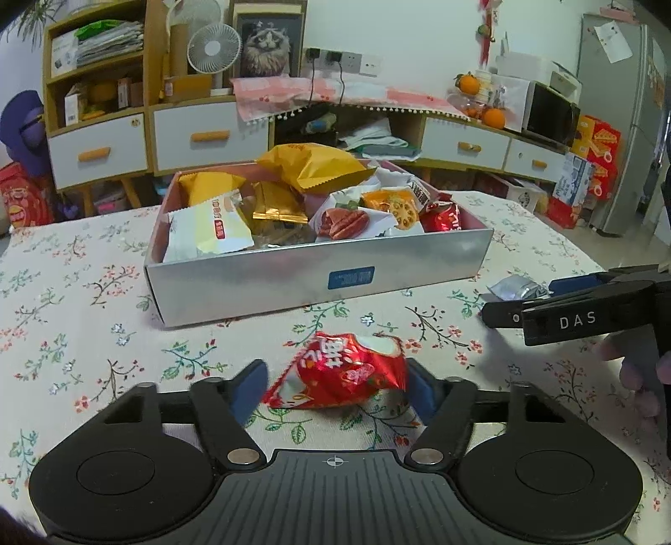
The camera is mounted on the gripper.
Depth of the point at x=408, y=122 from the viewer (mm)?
1022 mm
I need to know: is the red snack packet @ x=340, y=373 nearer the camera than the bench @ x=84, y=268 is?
Yes
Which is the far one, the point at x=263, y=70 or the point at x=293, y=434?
The point at x=263, y=70
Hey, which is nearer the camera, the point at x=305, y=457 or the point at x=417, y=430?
The point at x=305, y=457
